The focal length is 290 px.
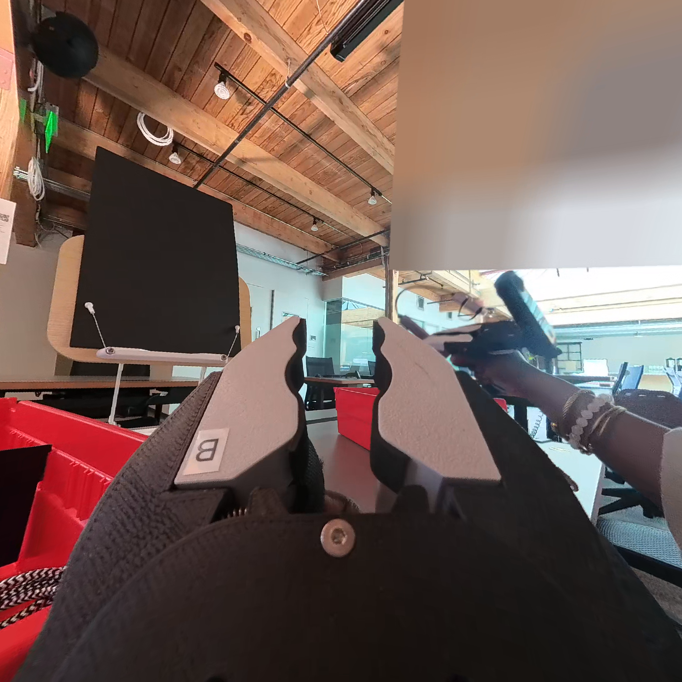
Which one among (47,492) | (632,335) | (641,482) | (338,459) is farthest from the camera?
(632,335)

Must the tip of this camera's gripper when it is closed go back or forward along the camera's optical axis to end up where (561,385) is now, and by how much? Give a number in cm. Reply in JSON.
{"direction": "forward", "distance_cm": 20.2}

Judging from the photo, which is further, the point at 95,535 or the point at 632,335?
the point at 632,335

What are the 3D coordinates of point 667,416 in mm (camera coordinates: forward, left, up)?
(1483, -1693, -391)

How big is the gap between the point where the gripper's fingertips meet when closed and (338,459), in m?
0.364

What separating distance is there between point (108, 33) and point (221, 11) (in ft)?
3.875

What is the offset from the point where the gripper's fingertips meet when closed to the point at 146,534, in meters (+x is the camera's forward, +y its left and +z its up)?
(-0.101, 0.035, -0.041)

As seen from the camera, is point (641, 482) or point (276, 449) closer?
point (276, 449)

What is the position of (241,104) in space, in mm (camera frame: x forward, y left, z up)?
(2882, 1003, 2381)

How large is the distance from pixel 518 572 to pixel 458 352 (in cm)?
43.2

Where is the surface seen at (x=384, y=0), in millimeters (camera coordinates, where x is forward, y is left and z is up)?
(1686, -254, 2004)

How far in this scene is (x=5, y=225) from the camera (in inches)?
75.74

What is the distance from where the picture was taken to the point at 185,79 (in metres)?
2.653

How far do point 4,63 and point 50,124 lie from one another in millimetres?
726

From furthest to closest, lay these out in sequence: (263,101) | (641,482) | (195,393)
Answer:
(263,101) → (641,482) → (195,393)

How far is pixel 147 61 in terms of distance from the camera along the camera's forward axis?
2504mm

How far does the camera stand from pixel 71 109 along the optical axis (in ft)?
9.825

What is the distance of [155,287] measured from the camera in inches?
22.41

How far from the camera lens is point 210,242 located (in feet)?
2.270

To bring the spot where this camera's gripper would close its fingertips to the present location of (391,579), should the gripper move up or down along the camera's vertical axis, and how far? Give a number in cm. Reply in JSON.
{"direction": "down", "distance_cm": 4.2}

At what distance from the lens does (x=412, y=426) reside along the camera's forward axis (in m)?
0.078

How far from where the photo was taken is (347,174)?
3.877 metres

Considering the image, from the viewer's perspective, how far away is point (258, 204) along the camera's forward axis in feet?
15.332

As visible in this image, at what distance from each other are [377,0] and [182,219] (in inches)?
83.89

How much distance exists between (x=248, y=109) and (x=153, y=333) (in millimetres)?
3416

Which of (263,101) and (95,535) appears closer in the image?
(95,535)

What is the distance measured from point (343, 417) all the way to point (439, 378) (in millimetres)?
538
